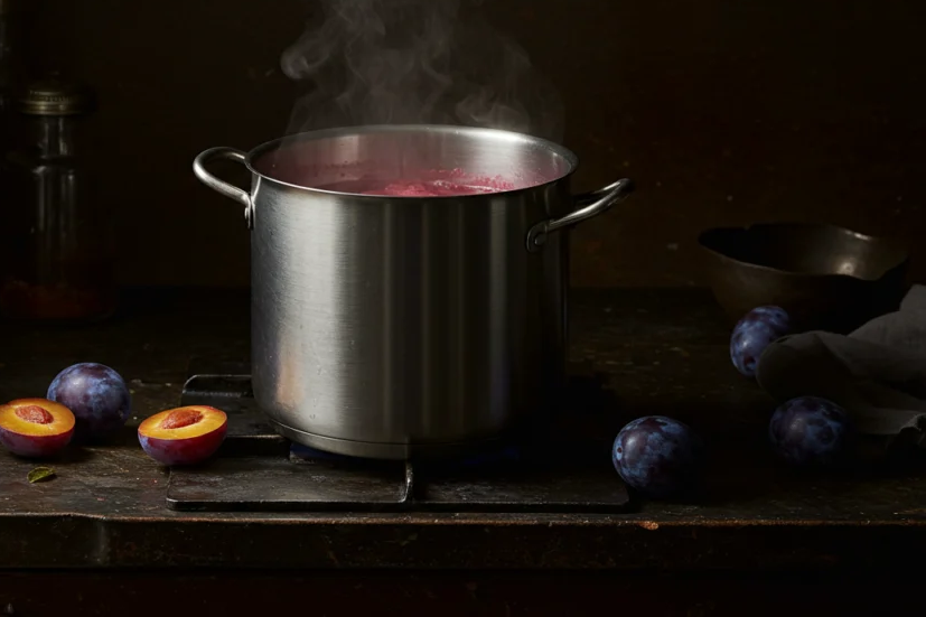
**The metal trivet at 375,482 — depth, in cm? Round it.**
It's roughly 120 cm from the lens.

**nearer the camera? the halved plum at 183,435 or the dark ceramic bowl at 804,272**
The halved plum sits closer.

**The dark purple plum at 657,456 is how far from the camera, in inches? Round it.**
It's 46 in away.

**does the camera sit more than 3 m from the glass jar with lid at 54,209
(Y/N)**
N.

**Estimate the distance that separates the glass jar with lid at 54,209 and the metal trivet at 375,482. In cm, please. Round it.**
Close to 37 cm.

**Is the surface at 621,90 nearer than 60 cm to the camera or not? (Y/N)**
N.

